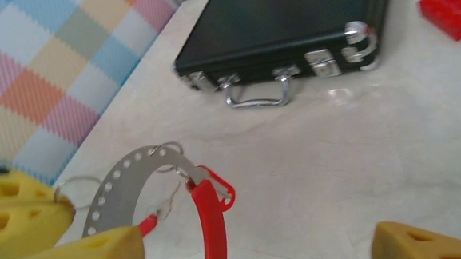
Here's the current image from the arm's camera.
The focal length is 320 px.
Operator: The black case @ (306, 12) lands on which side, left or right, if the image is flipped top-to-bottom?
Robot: right
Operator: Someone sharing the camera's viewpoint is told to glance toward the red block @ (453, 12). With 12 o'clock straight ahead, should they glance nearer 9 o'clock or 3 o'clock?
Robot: 3 o'clock
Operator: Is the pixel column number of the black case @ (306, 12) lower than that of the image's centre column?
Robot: no
